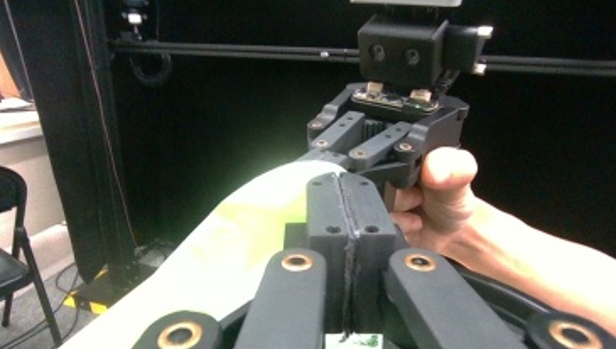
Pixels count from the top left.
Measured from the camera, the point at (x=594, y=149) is 108.7 cm away.
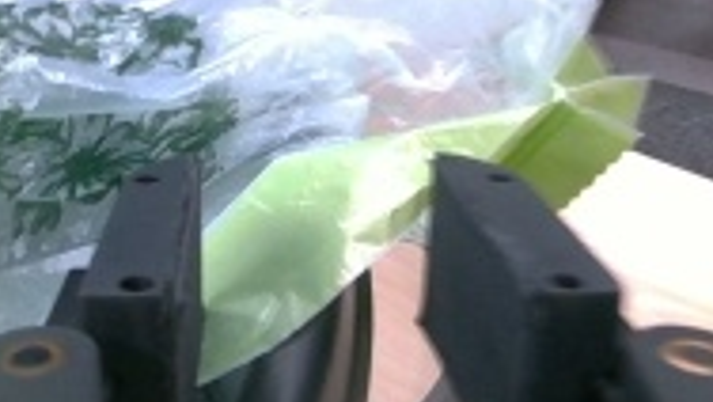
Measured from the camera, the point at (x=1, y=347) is 7.0 cm away.
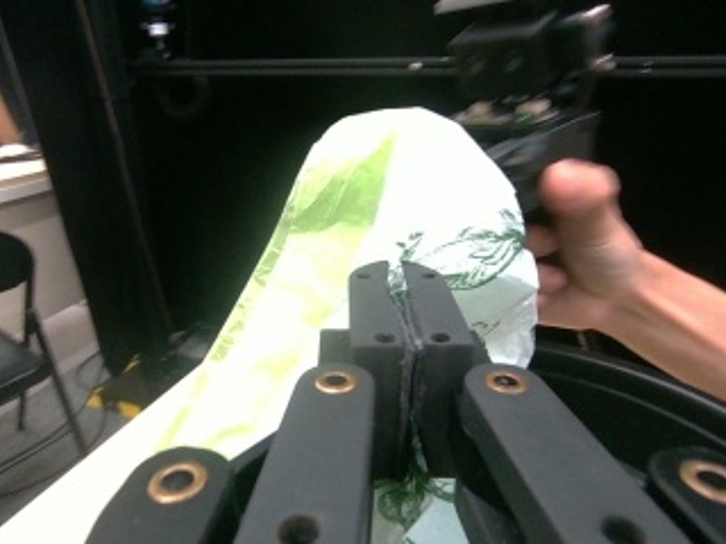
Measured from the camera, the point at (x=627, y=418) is 25.1 cm away.
